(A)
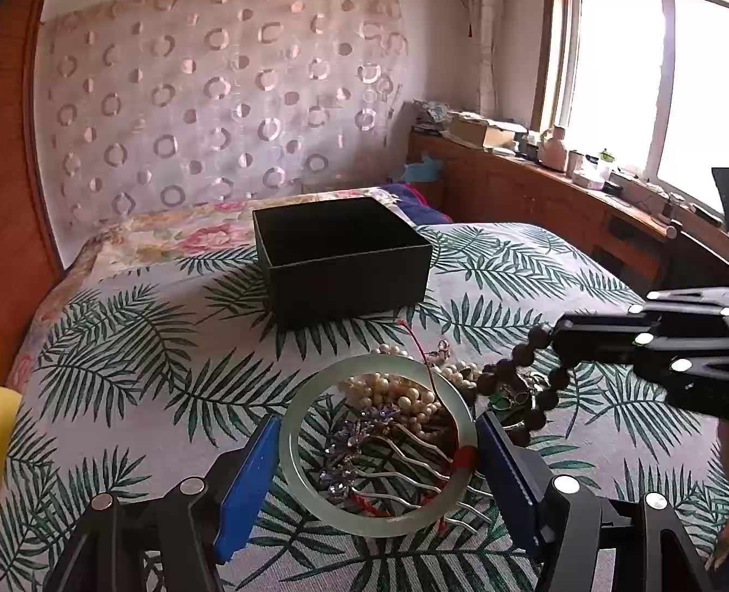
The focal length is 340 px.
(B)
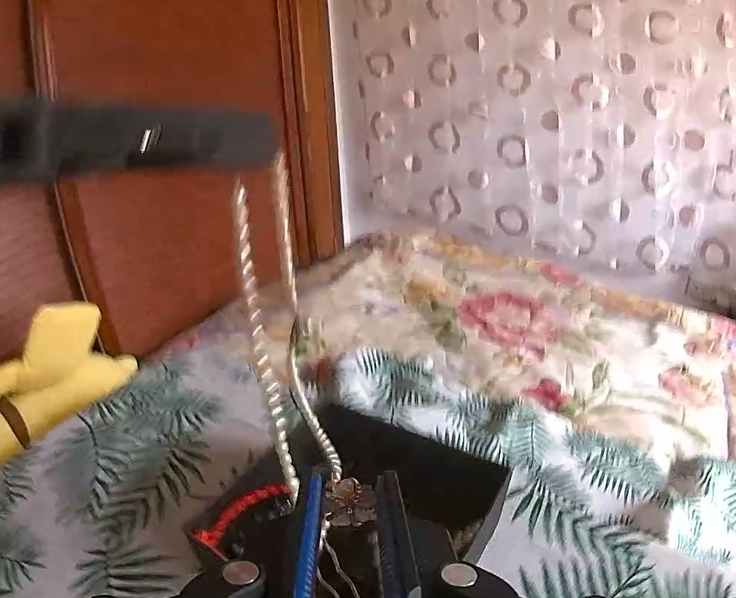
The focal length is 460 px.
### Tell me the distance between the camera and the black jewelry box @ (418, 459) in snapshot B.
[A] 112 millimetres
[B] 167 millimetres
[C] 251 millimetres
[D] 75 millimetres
C

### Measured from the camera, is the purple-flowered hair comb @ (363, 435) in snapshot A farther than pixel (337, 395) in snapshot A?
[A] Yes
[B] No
B

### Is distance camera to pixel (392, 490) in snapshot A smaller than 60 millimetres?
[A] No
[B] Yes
A

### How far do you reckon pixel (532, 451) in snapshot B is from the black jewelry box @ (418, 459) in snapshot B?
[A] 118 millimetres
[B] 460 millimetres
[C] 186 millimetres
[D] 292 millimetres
B

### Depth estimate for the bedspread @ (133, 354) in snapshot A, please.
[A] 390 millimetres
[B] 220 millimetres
B

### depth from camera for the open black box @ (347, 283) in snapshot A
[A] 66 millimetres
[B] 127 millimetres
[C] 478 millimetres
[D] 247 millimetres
D

